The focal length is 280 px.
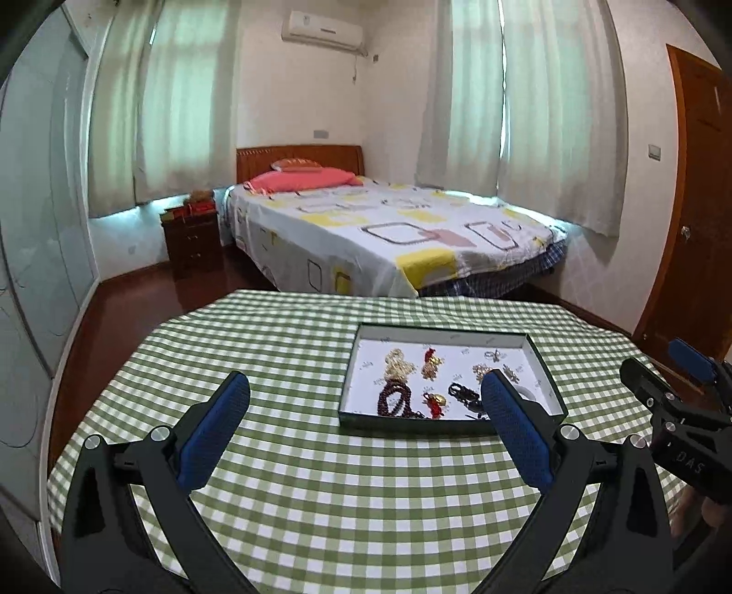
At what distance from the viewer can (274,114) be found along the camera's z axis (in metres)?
2.15

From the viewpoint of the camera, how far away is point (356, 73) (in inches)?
93.84

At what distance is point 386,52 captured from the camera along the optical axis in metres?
2.09

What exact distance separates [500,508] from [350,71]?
340.4cm

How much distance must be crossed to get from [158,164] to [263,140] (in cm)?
99.7

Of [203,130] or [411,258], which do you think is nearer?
[411,258]

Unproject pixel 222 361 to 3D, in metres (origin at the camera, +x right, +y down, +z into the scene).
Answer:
(-0.254, 0.118, 0.444)

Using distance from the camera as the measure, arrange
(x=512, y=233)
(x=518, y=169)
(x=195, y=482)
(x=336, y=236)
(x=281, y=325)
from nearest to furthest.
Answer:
1. (x=195, y=482)
2. (x=281, y=325)
3. (x=336, y=236)
4. (x=512, y=233)
5. (x=518, y=169)

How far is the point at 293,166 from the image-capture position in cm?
213.6

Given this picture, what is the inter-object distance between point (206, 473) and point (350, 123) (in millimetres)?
3222

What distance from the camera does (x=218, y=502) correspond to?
0.22 meters

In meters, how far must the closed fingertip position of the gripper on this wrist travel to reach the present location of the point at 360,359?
0.35

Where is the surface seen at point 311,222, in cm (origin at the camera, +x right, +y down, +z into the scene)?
(-20.5, -27.0, 101.9)

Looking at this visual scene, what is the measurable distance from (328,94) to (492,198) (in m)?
1.96

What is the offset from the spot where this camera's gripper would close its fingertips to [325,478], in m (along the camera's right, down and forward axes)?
(-0.047, 0.179, 0.145)

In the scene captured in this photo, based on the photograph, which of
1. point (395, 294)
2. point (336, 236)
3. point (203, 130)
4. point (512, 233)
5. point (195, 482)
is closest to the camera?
point (195, 482)

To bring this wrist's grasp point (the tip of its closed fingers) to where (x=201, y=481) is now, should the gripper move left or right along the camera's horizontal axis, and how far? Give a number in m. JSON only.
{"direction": "left", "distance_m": 0.052}

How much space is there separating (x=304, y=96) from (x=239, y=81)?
744 mm

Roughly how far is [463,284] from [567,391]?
1.679 feet

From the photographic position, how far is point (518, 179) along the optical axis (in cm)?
156.0

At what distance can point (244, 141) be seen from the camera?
209.3cm

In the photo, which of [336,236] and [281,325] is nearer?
[281,325]

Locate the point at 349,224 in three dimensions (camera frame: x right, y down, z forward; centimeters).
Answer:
(-6.0, -25.9, 100.8)

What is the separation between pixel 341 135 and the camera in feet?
8.71

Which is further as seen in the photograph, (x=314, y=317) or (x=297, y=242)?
(x=297, y=242)

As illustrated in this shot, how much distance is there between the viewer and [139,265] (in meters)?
1.86

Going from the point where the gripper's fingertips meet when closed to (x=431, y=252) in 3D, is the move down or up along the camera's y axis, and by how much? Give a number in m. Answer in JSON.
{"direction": "up", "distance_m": 0.153}
